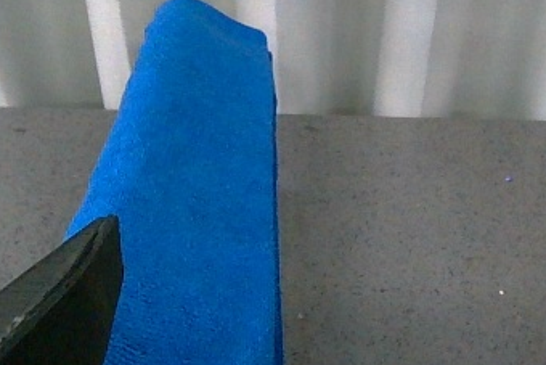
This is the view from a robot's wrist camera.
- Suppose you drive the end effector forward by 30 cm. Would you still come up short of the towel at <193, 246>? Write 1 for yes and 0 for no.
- 0
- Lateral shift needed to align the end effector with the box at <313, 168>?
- I can't see the box here.
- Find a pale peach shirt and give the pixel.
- No pale peach shirt in view, so I can't say.
